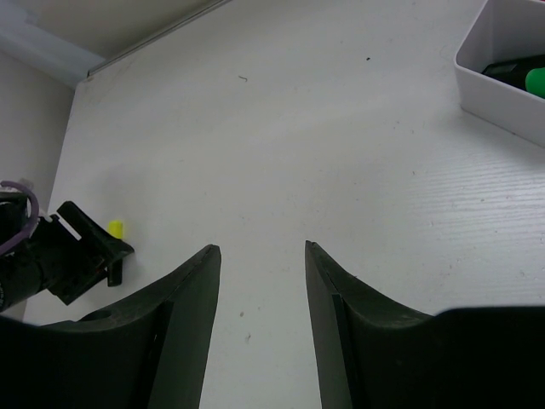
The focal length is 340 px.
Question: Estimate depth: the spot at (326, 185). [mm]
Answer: Around 372 mm.

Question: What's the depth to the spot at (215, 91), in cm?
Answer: 51.0 cm or so.

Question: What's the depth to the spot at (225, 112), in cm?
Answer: Roughly 48.7 cm.

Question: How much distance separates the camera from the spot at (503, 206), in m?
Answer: It's roughly 0.279 m from the lens.

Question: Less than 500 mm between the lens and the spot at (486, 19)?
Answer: Yes

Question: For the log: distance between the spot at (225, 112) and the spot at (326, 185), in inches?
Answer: That's roughly 8.1 in.

